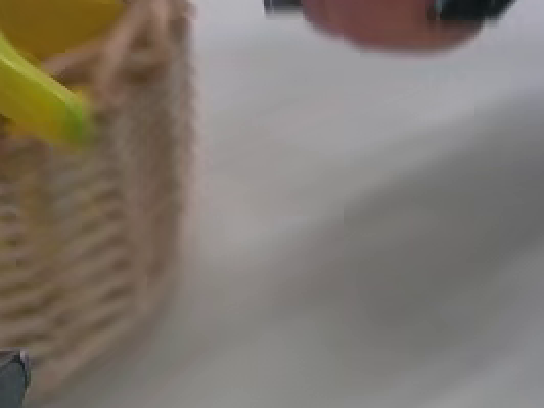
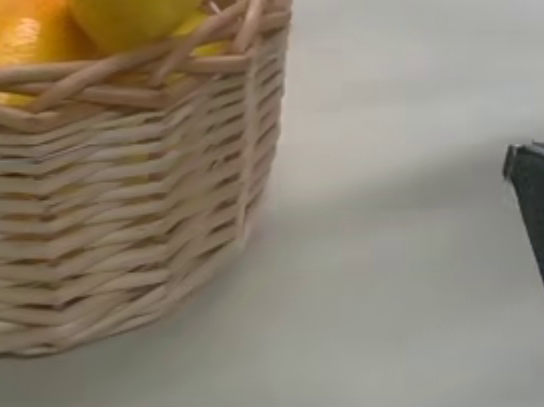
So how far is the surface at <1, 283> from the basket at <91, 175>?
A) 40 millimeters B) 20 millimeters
A
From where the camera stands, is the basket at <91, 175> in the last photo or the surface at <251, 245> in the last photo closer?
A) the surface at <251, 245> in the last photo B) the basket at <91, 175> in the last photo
B
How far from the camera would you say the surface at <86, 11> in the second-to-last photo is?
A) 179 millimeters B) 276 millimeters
B
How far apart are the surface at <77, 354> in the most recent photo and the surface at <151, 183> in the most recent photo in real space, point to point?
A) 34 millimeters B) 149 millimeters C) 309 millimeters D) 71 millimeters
D
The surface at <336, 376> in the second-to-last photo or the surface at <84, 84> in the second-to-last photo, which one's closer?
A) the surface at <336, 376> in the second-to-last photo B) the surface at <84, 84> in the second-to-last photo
B
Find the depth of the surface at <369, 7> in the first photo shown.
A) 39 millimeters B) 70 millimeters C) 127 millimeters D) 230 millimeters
D
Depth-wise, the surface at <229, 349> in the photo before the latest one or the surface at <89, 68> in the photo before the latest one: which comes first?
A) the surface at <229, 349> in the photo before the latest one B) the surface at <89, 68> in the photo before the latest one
B
